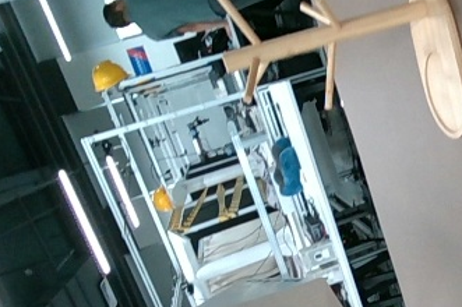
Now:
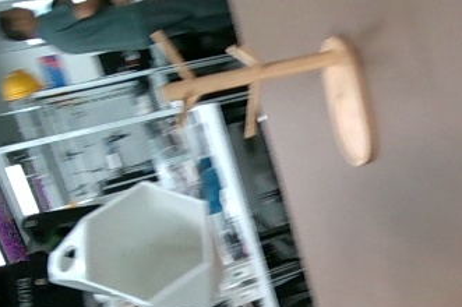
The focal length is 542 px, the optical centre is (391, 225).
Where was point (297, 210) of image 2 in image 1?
[377, 189]
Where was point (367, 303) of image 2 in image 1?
out of view
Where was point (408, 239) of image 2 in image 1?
out of view
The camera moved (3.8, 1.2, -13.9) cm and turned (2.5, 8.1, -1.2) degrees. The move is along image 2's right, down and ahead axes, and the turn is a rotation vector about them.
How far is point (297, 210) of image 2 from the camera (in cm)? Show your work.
Same point in image 1: (377, 189)
Lens distortion: small
With the camera's turn undone = (377, 189) rotated by (-2.5, -8.1, 1.2) degrees = (300, 211)
Shift in x = 300 - 297 = 3 px, too small to triangulate
Depth by eye ≈ 155.1 cm
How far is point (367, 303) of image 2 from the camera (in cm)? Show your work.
Same point in image 1: out of view, so can't triangulate
Depth by eye ≈ 122.2 cm
